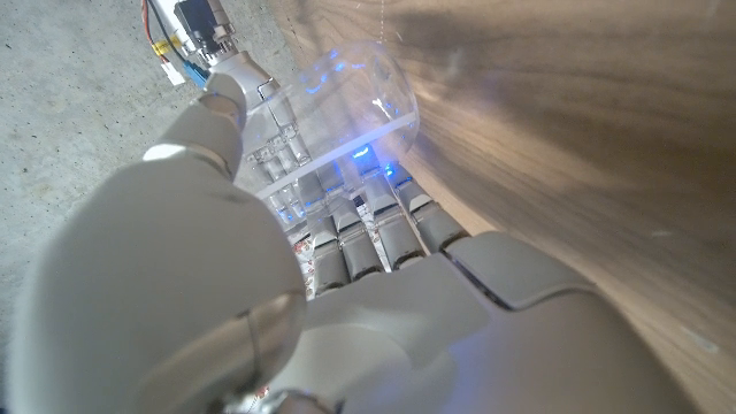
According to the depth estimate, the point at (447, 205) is 8.3 inches from the camera.
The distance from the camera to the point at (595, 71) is 2.8 inches.
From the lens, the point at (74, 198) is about 28.3 inches away.
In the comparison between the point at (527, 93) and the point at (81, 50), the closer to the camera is the point at (527, 93).
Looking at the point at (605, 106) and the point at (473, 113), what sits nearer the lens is the point at (605, 106).
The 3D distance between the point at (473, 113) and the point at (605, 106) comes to 2.3 inches.
